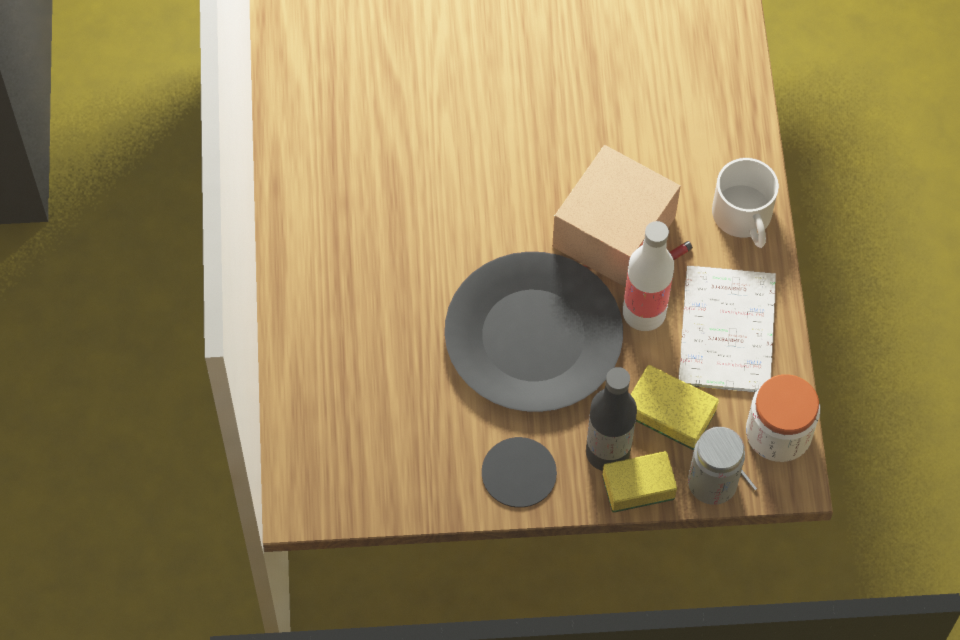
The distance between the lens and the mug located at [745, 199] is 11.1 feet.
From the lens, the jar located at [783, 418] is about 10.3 feet away.
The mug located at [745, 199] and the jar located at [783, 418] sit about 1.3 feet from each other.
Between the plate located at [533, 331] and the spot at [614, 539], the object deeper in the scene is the spot at [614, 539].
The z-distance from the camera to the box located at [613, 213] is 10.7 feet.
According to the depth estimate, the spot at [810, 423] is 10.3 feet from the camera.
